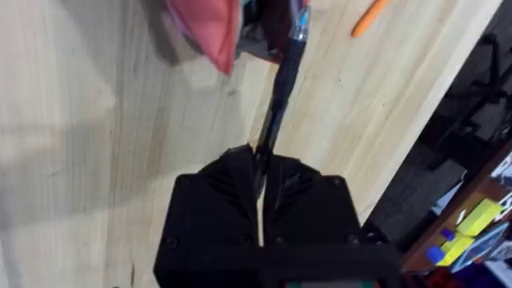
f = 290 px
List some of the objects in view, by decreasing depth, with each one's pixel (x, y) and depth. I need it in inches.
black office chair: [455, 138], 47.5 in
yellow box: [453, 249], 47.3 in
blue bottle cap: [435, 254], 47.2 in
yellow box: [483, 214], 45.0 in
orange pen: [365, 22], 11.9 in

